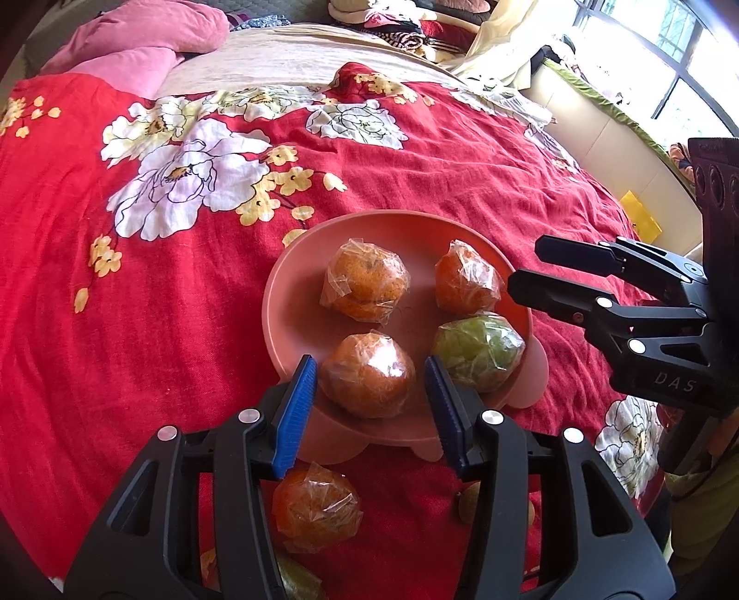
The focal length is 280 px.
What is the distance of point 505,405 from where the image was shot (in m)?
0.136

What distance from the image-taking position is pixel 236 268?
0.509ft

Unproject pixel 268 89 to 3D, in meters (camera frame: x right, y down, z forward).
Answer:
(-0.144, -0.293, 0.308)

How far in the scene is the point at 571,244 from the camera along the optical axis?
142mm

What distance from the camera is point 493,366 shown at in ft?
0.414

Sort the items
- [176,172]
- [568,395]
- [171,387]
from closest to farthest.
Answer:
1. [171,387]
2. [568,395]
3. [176,172]

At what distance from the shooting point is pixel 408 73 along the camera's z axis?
525mm

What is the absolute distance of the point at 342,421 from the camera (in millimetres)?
117

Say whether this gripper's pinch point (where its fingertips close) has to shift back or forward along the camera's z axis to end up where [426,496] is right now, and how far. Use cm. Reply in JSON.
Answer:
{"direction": "back", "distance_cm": 1.8}

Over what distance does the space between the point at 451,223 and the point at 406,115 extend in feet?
0.635

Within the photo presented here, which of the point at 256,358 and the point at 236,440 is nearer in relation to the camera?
the point at 236,440

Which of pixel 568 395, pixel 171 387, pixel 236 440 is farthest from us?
pixel 568 395

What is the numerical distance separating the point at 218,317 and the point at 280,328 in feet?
0.128

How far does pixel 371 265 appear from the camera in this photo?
0.473ft

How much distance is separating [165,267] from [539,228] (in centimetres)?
30.1

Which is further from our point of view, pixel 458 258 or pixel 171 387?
pixel 458 258

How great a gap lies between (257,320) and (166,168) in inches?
6.93

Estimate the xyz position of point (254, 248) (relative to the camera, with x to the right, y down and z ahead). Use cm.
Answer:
(-7.0, -2.8, 16.3)

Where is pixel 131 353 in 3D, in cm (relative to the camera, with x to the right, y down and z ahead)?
(-12.7, 3.1, 11.1)

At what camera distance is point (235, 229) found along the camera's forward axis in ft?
0.543

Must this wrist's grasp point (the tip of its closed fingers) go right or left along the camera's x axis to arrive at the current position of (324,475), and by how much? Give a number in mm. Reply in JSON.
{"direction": "left", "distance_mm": 18}

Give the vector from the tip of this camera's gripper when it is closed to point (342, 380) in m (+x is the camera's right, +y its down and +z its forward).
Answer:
(-0.011, 0.001, -0.014)

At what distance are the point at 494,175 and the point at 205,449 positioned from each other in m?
0.299

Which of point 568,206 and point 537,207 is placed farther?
point 568,206

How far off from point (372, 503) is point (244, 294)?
5.06 inches

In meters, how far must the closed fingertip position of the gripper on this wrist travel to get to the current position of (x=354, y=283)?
0.042

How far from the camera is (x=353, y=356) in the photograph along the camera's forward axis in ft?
0.392
